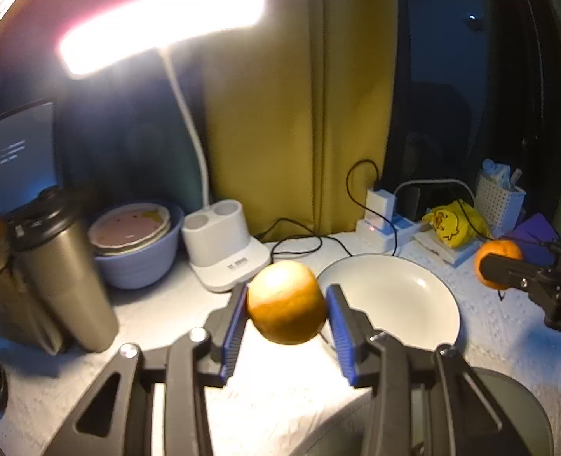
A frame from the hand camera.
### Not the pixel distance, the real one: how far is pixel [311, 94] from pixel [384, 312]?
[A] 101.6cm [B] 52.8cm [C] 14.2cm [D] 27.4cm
D

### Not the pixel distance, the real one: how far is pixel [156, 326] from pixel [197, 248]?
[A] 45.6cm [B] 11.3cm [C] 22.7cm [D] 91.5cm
B

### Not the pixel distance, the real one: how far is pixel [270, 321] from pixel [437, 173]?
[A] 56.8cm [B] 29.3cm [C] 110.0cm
A

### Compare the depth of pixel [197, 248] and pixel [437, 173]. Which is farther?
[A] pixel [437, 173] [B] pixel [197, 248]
A

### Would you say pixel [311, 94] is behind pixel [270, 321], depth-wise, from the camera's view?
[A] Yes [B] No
A

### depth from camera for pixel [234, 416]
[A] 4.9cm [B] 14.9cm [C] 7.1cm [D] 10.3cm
B

